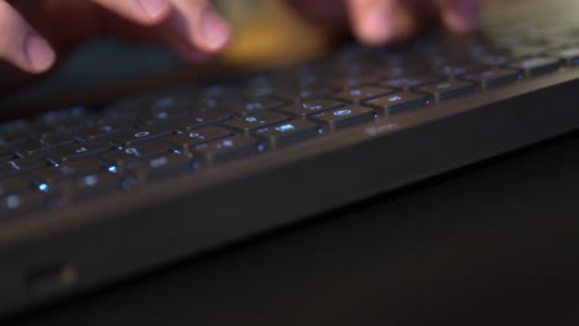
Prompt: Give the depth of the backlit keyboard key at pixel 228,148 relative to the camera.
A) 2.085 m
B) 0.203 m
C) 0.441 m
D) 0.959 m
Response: B

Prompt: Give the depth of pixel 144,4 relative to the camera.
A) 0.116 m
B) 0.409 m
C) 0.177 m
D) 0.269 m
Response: D

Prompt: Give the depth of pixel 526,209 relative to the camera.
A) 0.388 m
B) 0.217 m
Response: B

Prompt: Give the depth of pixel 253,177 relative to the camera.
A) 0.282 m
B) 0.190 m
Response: B

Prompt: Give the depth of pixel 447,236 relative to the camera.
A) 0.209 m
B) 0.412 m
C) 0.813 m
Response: A

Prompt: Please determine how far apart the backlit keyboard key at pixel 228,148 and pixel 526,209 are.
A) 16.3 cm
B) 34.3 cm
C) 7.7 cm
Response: C

